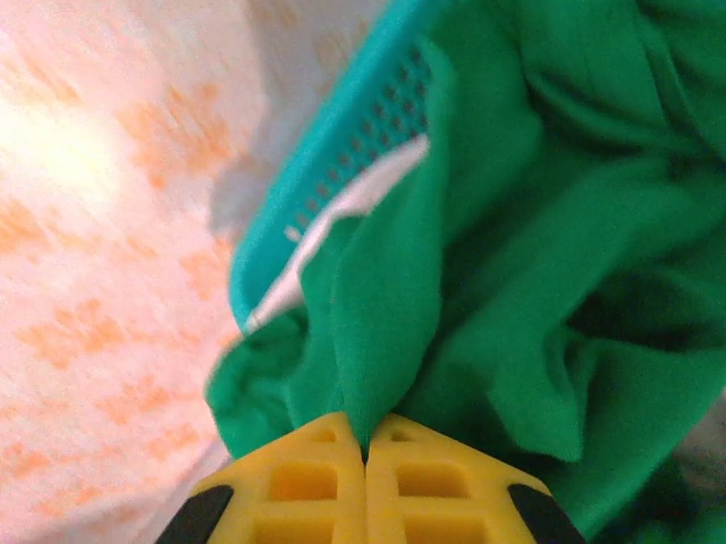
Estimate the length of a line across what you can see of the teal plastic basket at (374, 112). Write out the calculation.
Actual span: about 17.2 cm
Opposite edges: (239, 324), (419, 48)
Span in pixels = sqrt((419 - 239)^2 + (324 - 48)^2) = 330 px
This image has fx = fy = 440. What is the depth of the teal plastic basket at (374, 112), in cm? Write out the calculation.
Distance = focal length * actual span / span in pixels = 440 * 17.2 / 330 = 22.9 cm
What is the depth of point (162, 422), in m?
0.37
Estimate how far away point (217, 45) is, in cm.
18.5
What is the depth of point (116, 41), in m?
0.17
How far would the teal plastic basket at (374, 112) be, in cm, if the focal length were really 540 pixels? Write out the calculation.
Distance = focal length * actual span / span in pixels = 540 * 17.2 / 330 = 28.1 cm
